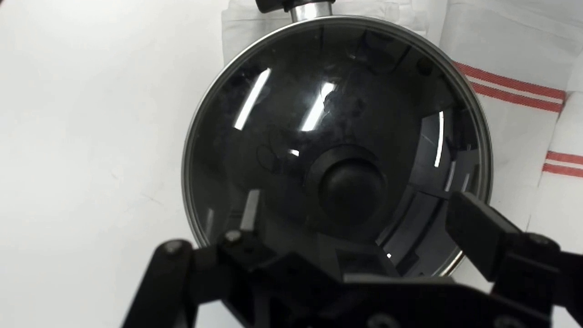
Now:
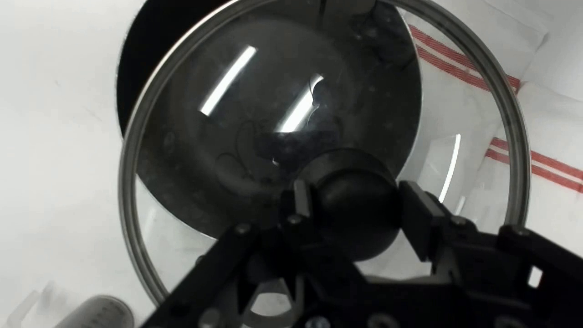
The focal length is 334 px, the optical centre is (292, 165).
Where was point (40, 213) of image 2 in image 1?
[120, 303]
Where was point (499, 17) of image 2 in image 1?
[534, 34]
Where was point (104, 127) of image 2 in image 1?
[167, 212]
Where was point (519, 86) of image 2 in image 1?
[565, 97]
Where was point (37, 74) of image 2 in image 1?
[96, 175]
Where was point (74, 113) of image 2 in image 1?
[137, 204]
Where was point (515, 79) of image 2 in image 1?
[561, 91]
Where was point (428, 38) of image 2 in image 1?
[467, 69]
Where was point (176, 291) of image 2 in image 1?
on the gripper
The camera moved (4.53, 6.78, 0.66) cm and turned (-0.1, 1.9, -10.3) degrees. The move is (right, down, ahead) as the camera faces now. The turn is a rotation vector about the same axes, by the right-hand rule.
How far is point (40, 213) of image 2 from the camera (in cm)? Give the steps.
Same point in image 1: (120, 303)
Lens distortion: small
Corrected for the turn = (120, 303) rotated by (0.1, -1.9, 10.3) degrees = (83, 270)
Shift in y = 270 - 213 = 57 px
Pixels from centre = 270 - 165 = 105 px
Depth = (focal length * move down - pixels from centre * move ahead) / shift = (334 * 6.78 - 105 * 0.66) / 57 = (2264.52 - 69.3) / 57 = 2195.22 / 57 = 38.5 cm
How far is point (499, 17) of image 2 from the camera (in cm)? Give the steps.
Same point in image 1: (534, 34)
Lens distortion: small
Corrected for the turn = (534, 34) rotated by (0.1, -1.9, 10.3) degrees = (537, 80)
Shift in y = 80 - 17 = 63 px
Pixels from centre = 80 - 165 = -85 px
Depth = (focal length * move down - pixels from centre * move ahead) / shift = (334 * 6.78 - (-85) * 0.66) / 63 = (2264.52 - (-56.1)) / 63 = 2320.62 / 63 = 36.8 cm
